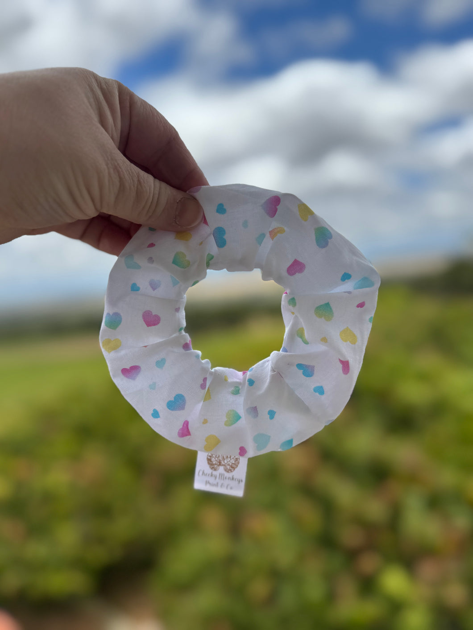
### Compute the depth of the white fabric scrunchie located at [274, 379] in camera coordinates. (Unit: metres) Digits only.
0.350

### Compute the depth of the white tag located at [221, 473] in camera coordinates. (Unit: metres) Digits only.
0.363

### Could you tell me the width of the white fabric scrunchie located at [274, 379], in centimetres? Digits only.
11.8

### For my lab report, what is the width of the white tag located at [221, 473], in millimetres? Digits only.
22

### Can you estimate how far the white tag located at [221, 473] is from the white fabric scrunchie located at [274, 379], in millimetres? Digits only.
51

